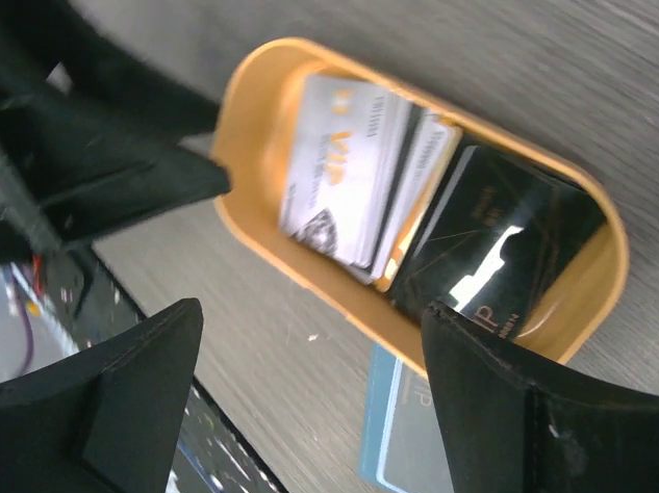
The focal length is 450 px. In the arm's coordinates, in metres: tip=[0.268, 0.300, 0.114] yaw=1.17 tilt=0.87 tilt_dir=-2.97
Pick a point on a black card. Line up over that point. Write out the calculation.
Black card: at (496, 250)
Going straight down, the gripper lands at: (401, 268)
Gap right in the image ≈ 0.042 m
Gap up in the image ≈ 0.013 m
Image right, in the arm's axes = (cos(yaw), sin(yaw)) = (cos(1.17), sin(1.17)) = (0.390, 0.921)
Image up, in the arm's axes = (-sin(yaw), cos(yaw)) = (-0.921, 0.390)
Move = gap right × image right + gap up × image up = 0.042 × (0.390, 0.921) + 0.013 × (-0.921, 0.390) = (0.004, 0.044) m
Goal = tip + move = (0.268, 0.300) + (0.004, 0.044) = (0.272, 0.344) m
Distance to move = √(0.004² + 0.044²) = 0.044 m
Lined up before moving (within 0.02 m)? 0.044 ≥ 0.02, so no
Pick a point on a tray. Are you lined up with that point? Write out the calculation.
Tray: at (246, 125)
Going straight down, the gripper lands at: (401, 268)
Gap right in the image ≈ -0.085 m
Gap up in the image ≈ 0.070 m
Image right, in the arm's axes = (cos(yaw), sin(yaw)) = (cos(1.17), sin(1.17)) = (0.390, 0.921)
Image up, in the arm's axes = (-sin(yaw), cos(yaw)) = (-0.921, 0.390)
Move = gap right × image right + gap up × image up = -0.085 × (0.390, 0.921) + 0.070 × (-0.921, 0.390) = (-0.098, -0.051) m
Goal = tip + move = (0.268, 0.300) + (-0.098, -0.051) = (0.170, 0.249) m
Distance to move = √((-0.098)² + (-0.051)²) = 0.110 m
Lined up (within 0.02 m)? 0.110 ≥ 0.02, so no
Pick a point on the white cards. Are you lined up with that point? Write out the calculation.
White cards: at (345, 177)
Going straight down, the gripper lands at: (401, 268)
Gap right in the image ≈ -0.029 m
Gap up in the image ≈ 0.043 m
Image right, in the arm's axes = (cos(yaw), sin(yaw)) = (cos(1.17), sin(1.17)) = (0.390, 0.921)
Image up, in the arm's axes = (-sin(yaw), cos(yaw)) = (-0.921, 0.390)
Move = gap right × image right + gap up × image up = -0.029 × (0.390, 0.921) + 0.043 × (-0.921, 0.390) = (-0.051, -0.010) m
Goal = tip + move = (0.268, 0.300) + (-0.051, -0.010) = (0.217, 0.290) m
Distance to move = √((-0.051)² + (-0.010)²) = 0.052 m
Lined up (within 0.02 m)? 0.052 ≥ 0.02, so no
